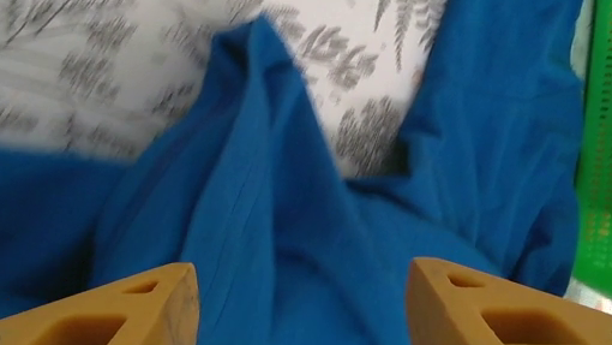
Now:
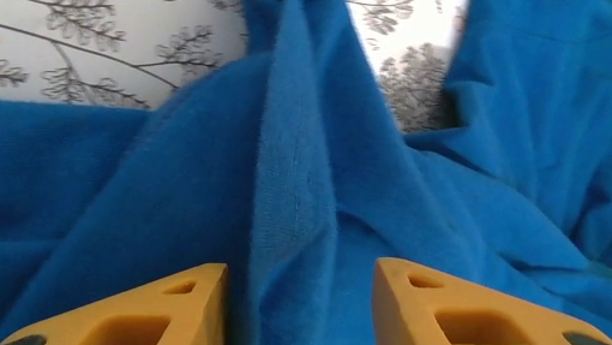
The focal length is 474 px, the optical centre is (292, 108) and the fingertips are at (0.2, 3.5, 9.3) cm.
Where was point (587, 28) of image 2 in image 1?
[535, 86]
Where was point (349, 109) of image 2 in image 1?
[302, 160]
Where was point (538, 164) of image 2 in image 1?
[482, 207]
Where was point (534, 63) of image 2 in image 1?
[484, 116]
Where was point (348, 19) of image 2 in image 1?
[303, 86]
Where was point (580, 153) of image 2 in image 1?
[524, 198]
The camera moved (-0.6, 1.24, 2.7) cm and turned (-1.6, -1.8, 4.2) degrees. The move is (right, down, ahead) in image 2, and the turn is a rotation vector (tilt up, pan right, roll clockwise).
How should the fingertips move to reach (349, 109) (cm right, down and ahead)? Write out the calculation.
Match in image 1: (302, 160)
Lens distortion: small
With the camera's turn undone = (302, 160) rotated by (1.6, 1.8, -4.2) degrees = (320, 145)
Parallax in y = 145 - 109 = 36 px
Pixels from centre = 145 - 108 = 37 px
Depth = (focal length · move down - pixels from centre · move ahead) / parallax = (474 · 1.24 - 37 · 2.7) / 36 = (587.76 - 99.9) / 36 = 487.86 / 36 = 13.6 cm
Right of the camera = (x - centre x) · depth / focal length = (349 - 292) · 13.6 / 474 = 1.6 cm
Down from the camera = (y - centre y) · depth / focal length = (109 - 108) · 13.6 / 474 = 0.0 cm
Offset = (right, down, depth) - fingertips = (1.6, 0.0, 13.6) - (0.2, 3.5, 9.3) = (1.4, -3.5, 4.3) cm
If I closed now, would that point be between the fingertips? no
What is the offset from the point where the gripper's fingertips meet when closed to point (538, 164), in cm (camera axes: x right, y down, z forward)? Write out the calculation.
Match in image 1: (482, 207)
Lens distortion: small
With the camera's turn undone = (482, 207) rotated by (1.6, 1.8, -4.2) degrees = (505, 180)
Parallax in x = 505 - 538 = -33 px
Pixels from centre = 505 - 292 = 213 px
Depth = (focal length · move right - pixels from centre · move ahead) / parallax = (474 · (-0.6) - 213 · 2.7) / (-33) = (-284.4 - 575.1) / (-33) = -859.5 / (-33) = 26.0 cm
Right of the camera = (x - centre x) · depth / focal length = (538 - 292) · 26.0 / 474 = 13.5 cm
Down from the camera = (y - centre y) · depth / focal length = (164 - 108) · 26.0 / 474 = 3.1 cm
Offset = (right, down, depth) - fingertips = (13.5, 3.1, 26.0) - (0.2, 3.5, 9.3) = (13.3, -0.4, 16.7) cm
If I closed now, would that point be between the fingertips? no
